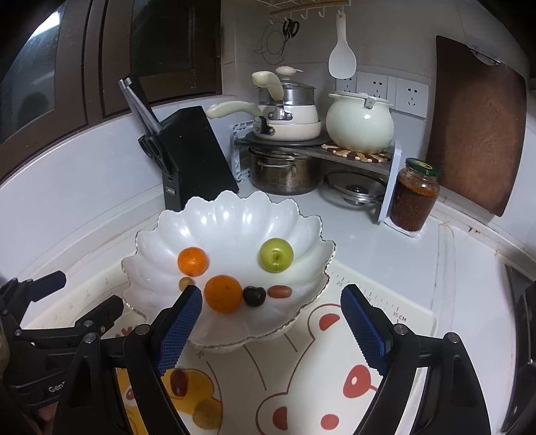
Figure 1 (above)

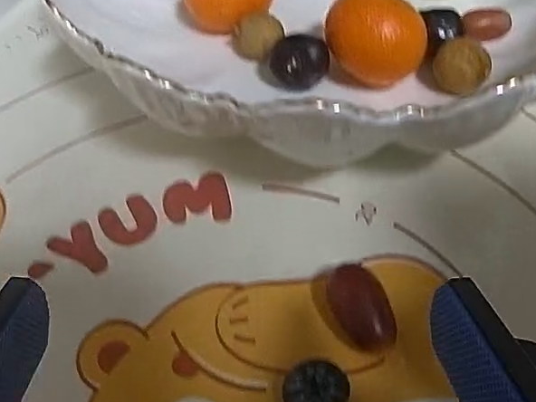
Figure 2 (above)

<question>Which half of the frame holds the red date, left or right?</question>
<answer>right</answer>
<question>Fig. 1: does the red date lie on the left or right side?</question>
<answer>left</answer>
